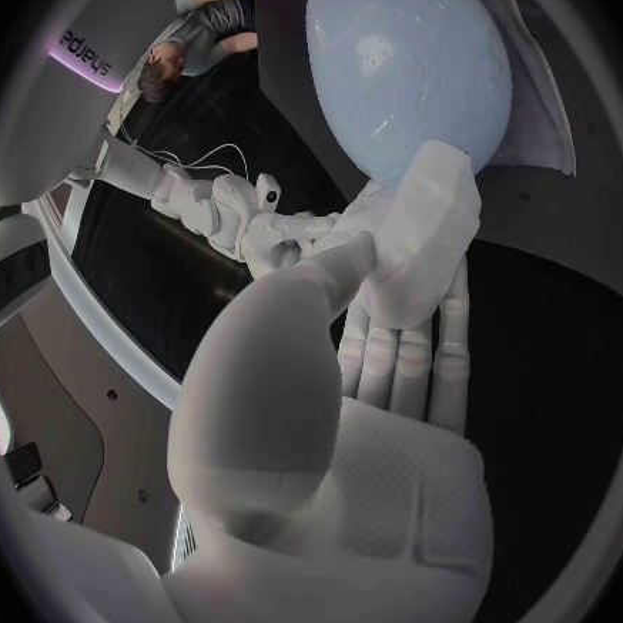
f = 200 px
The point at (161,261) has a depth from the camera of 103.2 cm.
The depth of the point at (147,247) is 98.7 cm.
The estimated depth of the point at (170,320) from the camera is 114.0 cm.
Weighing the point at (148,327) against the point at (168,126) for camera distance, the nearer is the point at (168,126).
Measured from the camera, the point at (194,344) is 120.2 cm away.
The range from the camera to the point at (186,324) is 116.2 cm.
